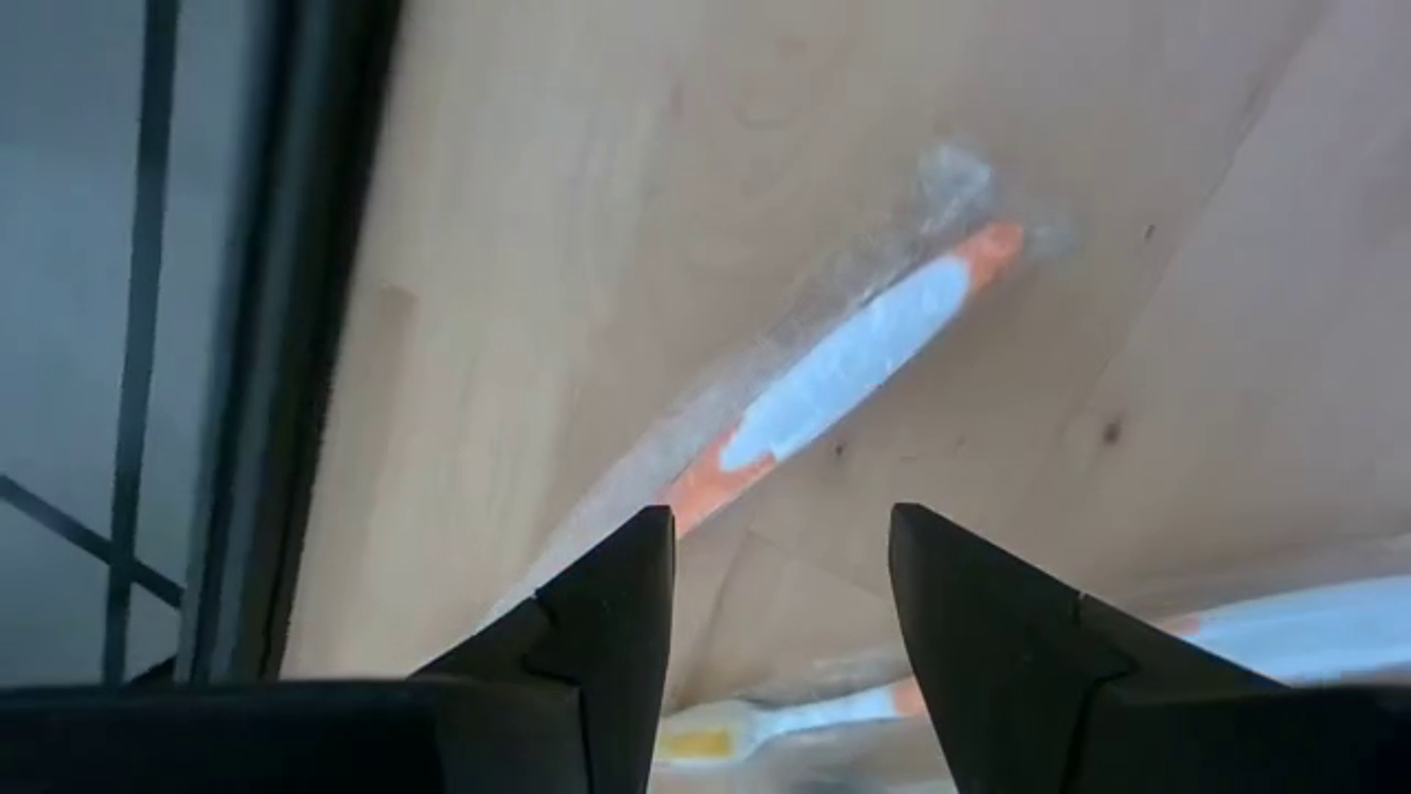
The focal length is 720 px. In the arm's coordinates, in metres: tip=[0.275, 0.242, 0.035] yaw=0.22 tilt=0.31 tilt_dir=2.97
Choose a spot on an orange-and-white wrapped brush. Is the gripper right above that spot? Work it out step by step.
Orange-and-white wrapped brush: pixel (849, 378)
Where the gripper would land: (816, 454)
Error right in the image ≈ 0.006 m
Error up in the image ≈ 0.016 m
Image right, in the arm's axes = (cos(yaw), sin(yaw)) = (cos(0.22), sin(0.22)) = (0.976, 0.218)
Image up, in the arm's axes = (-sin(yaw), cos(yaw)) = (-0.218, 0.976)
Move = error right * image right + error up * image up = 0.006 * (0.976, 0.218) + 0.016 * (-0.218, 0.976) = (0.002, 0.017) m
New position = tip + move = (0.275, 0.242) + (0.002, 0.017) = (0.277, 0.259) m
Length of the move = sqrt(0.002^2 + 0.017^2) = 0.017 m
Lined up (within 0.02 m)? 0.017 < 0.02, so yes
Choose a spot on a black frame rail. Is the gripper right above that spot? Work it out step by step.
Black frame rail: pixel (276, 331)
Where the gripper would land: (816, 454)
Error right in the image ≈ -0.122 m
Error up in the image ≈ 0.023 m
Image right, in the arm's axes = (cos(yaw), sin(yaw)) = (cos(0.22), sin(0.22)) = (0.976, 0.218)
Image up, in the arm's axes = (-sin(yaw), cos(yaw)) = (-0.218, 0.976)
Move = error right * image right + error up * image up = -0.122 * (0.976, 0.218) + 0.023 * (-0.218, 0.976) = (-0.124, -0.004) m
New position = tip + move = (0.275, 0.242) + (-0.124, -0.004) = (0.151, 0.238) m
Length of the move = sqrt((-0.124)^2 + (-0.004)^2) = 0.124 m
Lined up (within 0.02 m)? 0.124 >= 0.02, so no
